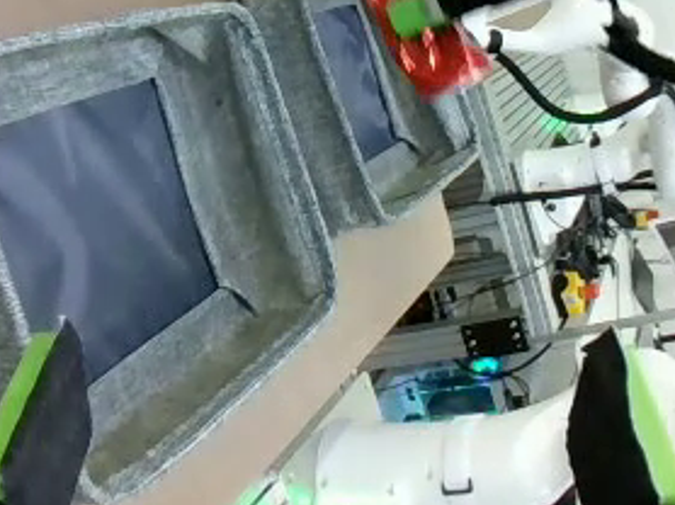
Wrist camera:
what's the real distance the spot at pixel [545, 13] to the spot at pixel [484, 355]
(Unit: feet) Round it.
3 ft
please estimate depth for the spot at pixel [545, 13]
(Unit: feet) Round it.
5 ft
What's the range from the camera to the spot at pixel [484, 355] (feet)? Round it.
7 ft
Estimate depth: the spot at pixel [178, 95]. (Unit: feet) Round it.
2 ft
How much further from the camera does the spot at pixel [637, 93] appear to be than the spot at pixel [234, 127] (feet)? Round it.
3 ft
